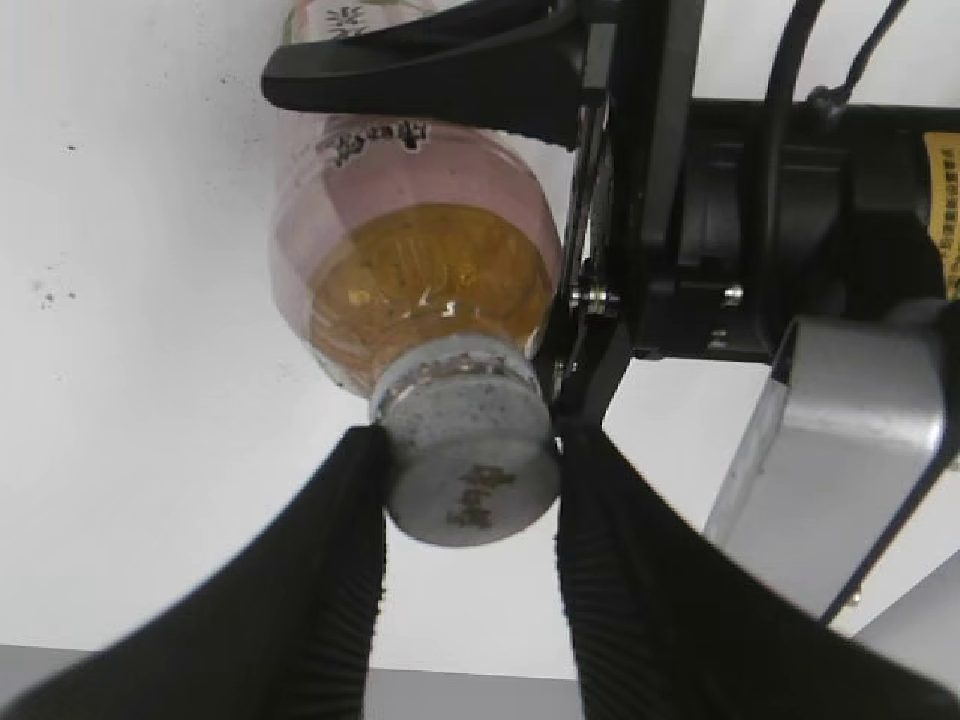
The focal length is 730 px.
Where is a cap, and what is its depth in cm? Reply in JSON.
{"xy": [468, 444], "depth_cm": 11.1}
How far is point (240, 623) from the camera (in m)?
0.069
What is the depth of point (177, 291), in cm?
33.6
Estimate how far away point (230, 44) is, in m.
0.277
